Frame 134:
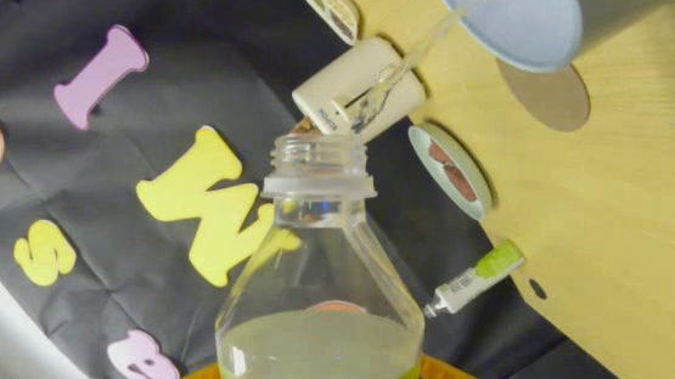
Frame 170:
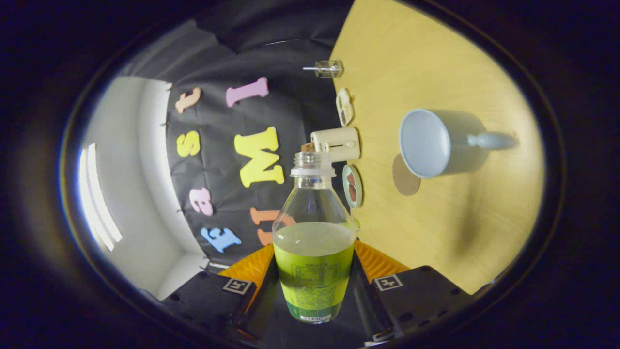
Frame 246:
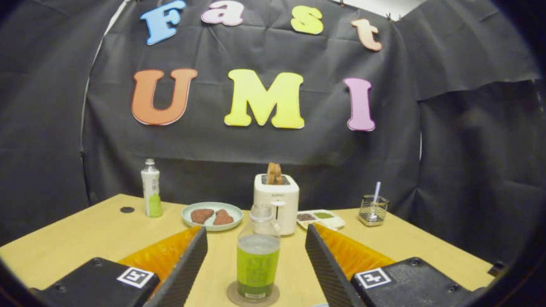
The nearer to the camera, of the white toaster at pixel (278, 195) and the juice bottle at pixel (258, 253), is the juice bottle.
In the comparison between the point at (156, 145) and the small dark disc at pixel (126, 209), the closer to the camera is the small dark disc at pixel (126, 209).
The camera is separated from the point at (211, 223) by 55.9 centimeters.
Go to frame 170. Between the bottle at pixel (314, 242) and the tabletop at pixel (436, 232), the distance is 27.4 centimeters.
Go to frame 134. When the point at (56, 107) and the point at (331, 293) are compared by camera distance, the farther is the point at (56, 107).
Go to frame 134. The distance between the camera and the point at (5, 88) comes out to 79.3 centimeters.
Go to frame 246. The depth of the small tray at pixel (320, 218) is 63.3 centimeters.
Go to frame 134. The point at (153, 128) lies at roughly 83.9 centimeters from the camera.
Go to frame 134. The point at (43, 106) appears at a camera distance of 81.8 centimeters.
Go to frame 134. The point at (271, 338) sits 9.6 centimeters from the camera.
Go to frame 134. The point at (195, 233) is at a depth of 90.9 centimeters.
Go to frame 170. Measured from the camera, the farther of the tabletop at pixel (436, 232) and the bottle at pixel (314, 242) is the tabletop.
